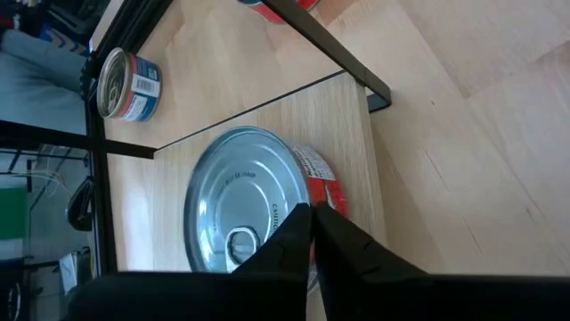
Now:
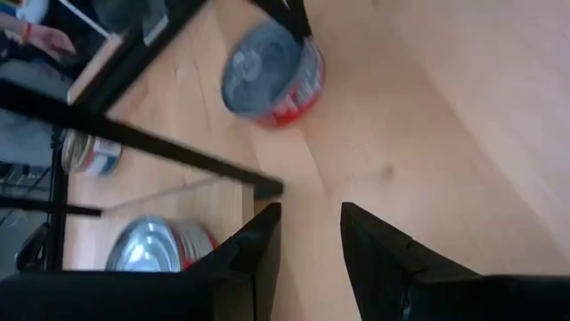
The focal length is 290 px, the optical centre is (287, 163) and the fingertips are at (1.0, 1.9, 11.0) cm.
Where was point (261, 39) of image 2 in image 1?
out of view
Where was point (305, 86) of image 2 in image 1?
out of view
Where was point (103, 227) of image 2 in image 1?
[158, 170]
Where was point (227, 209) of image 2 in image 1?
[336, 118]
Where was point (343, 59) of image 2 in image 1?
out of view
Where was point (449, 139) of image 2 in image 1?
out of view
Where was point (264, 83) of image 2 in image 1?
out of view
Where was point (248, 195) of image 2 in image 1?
[365, 97]
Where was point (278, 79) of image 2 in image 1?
out of view
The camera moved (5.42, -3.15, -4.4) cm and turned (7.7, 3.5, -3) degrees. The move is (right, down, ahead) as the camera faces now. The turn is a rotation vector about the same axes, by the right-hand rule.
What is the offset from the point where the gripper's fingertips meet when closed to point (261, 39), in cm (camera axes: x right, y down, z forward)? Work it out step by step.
Same point in image 1: out of view, so can't triangulate
Depth by eye ≈ 22.3 cm
Right of the camera = (x - centre x) × depth / focal length = (261 - 287) × 22.3 / 290 = -2.0 cm
Down from the camera = (y - centre y) × depth / focal length = (39 - 163) × 22.3 / 290 = -9.5 cm
From the fingertips = (right, down, depth) - fingertips = (-2.0, -9.5, 22.3) - (1.0, 1.9, 11.0) = (-3.0, -11.4, 11.3) cm
Between the fingers? no
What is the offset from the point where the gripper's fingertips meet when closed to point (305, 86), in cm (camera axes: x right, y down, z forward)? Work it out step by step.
Same point in image 1: out of view, so can't triangulate
Depth by eye ≈ 21.1 cm
Right of the camera = (x - centre x) × depth / focal length = (305 - 287) × 21.1 / 290 = 1.3 cm
Down from the camera = (y - centre y) × depth / focal length = (86 - 163) × 21.1 / 290 = -5.6 cm
From the fingertips = (right, down, depth) - fingertips = (1.3, -5.6, 21.1) - (1.0, 1.9, 11.0) = (0.3, -7.5, 10.1) cm
Between the fingers? no
